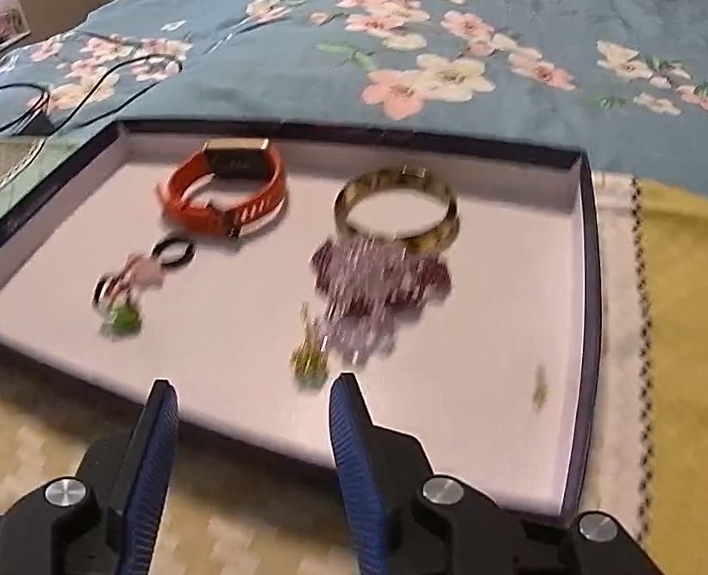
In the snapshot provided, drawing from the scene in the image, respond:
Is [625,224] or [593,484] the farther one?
[625,224]

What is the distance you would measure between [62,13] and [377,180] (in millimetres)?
2607

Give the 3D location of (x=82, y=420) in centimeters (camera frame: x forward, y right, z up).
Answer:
(19.4, -11.0, -5.7)

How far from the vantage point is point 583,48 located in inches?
26.54

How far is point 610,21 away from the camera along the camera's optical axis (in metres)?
0.765

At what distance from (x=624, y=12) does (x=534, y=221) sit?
83.3 centimetres

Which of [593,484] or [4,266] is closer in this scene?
[593,484]

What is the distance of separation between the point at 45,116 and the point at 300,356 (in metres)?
0.698

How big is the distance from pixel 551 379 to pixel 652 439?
0.048 m

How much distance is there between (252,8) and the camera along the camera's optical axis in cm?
83.3

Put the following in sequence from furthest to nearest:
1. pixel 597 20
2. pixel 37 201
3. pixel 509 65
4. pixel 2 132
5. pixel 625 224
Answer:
pixel 597 20 → pixel 2 132 → pixel 509 65 → pixel 37 201 → pixel 625 224

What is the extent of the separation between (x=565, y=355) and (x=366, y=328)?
0.083 meters

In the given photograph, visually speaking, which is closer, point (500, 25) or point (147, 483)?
point (147, 483)

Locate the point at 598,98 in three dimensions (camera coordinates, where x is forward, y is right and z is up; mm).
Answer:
(524, 284, 203)

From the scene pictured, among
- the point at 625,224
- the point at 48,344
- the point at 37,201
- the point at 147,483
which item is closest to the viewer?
the point at 147,483

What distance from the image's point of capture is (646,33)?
0.727 m

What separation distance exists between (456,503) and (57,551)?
0.061m

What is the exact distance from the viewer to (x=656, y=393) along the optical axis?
7.23 inches

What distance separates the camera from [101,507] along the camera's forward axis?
0.243 feet

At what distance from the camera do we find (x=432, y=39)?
603 mm

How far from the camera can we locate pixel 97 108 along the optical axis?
68.6 cm

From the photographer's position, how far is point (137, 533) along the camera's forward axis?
0.246 ft

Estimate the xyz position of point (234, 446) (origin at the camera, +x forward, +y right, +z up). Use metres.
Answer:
(0.162, -0.037, -0.052)
